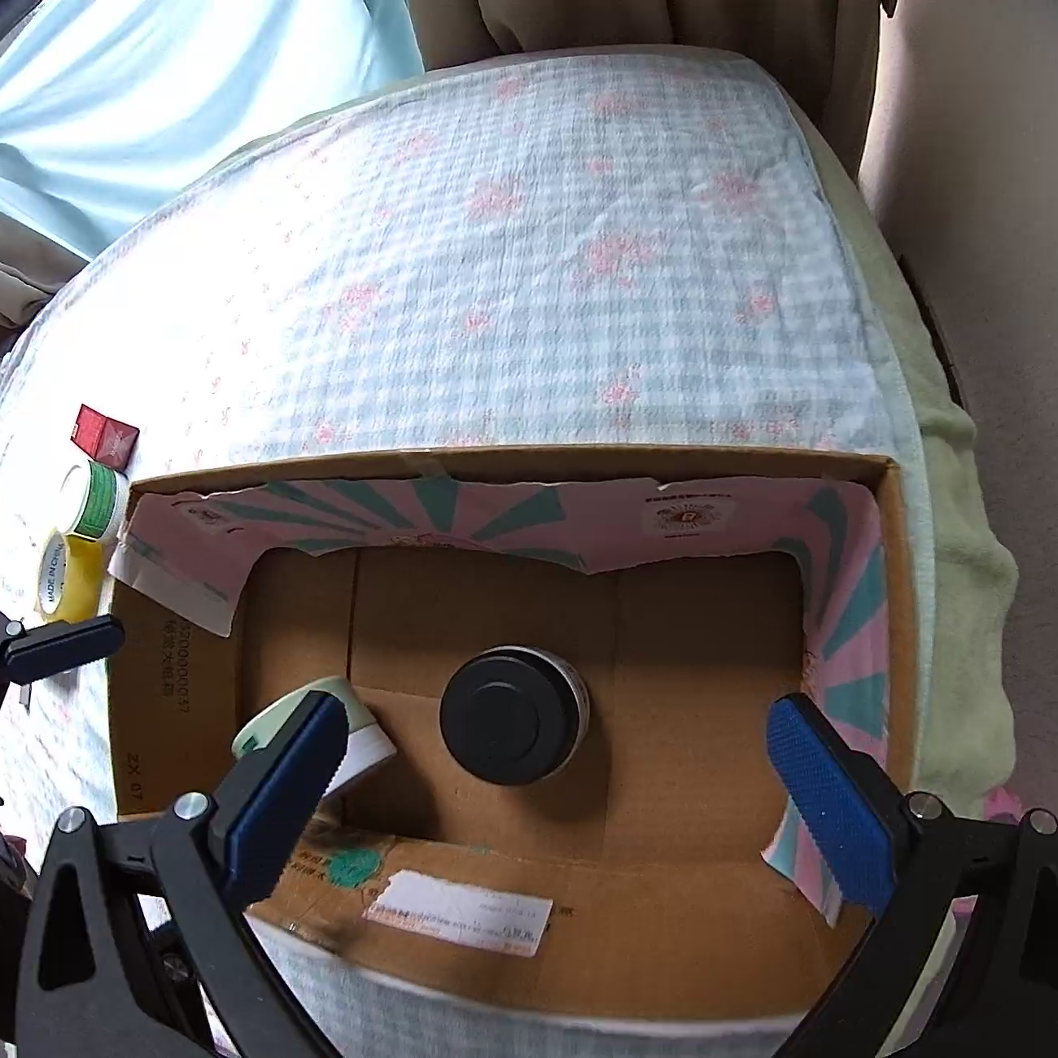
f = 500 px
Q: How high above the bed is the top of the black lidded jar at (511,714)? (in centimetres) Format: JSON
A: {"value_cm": 4.7}
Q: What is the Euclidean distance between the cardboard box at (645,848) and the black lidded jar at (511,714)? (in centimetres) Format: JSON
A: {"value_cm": 9.3}
